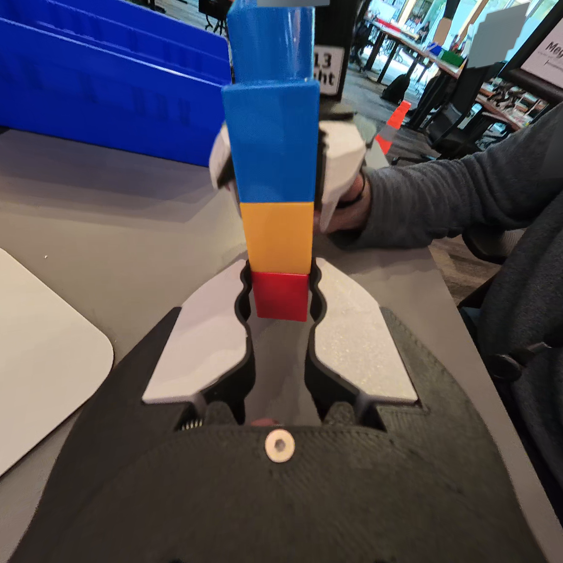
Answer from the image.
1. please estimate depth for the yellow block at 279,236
roughly 105 mm
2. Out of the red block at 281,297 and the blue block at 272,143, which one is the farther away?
the red block
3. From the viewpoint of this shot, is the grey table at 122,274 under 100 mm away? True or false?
false
